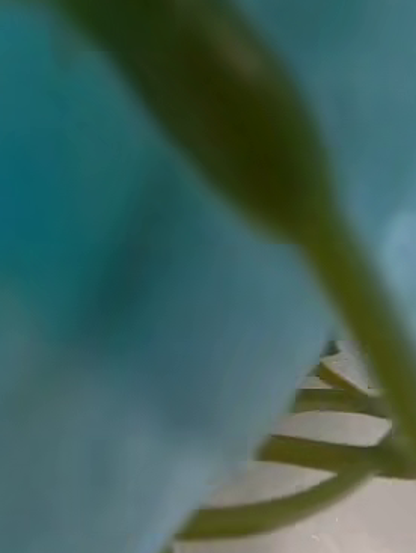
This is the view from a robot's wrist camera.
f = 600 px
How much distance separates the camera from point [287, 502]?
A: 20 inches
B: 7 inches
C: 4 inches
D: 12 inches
C
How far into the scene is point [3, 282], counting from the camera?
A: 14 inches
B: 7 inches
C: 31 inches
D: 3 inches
D
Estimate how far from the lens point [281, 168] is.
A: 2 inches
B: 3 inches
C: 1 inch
B
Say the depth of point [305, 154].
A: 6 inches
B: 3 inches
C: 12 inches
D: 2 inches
B
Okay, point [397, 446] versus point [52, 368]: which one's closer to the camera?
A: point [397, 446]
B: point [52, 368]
B
